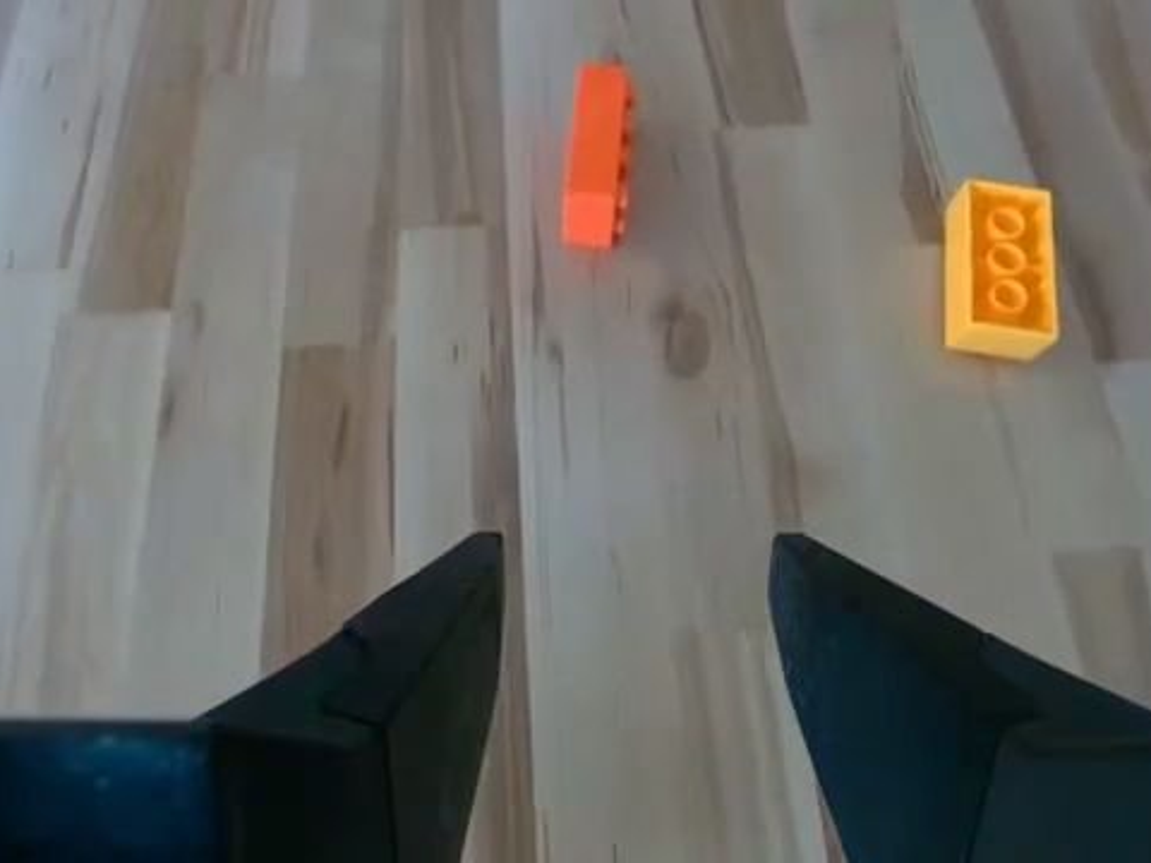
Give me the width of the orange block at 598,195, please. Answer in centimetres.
2

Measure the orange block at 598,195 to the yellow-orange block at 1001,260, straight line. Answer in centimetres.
15

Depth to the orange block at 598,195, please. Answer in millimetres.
285

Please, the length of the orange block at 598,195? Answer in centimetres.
7

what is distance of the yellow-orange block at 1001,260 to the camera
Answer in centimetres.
29

